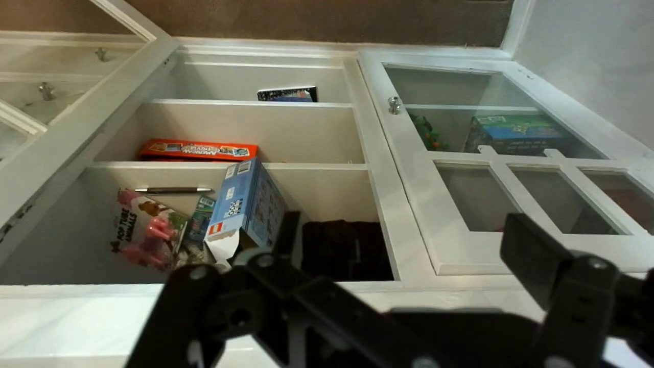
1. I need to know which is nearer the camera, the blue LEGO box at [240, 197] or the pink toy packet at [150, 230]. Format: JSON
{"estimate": "blue LEGO box"}
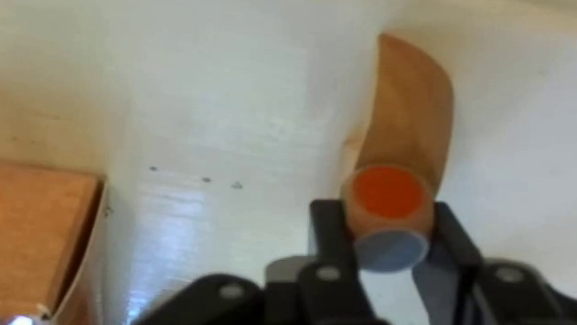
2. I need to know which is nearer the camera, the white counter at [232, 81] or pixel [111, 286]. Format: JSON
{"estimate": "white counter at [232, 81]"}
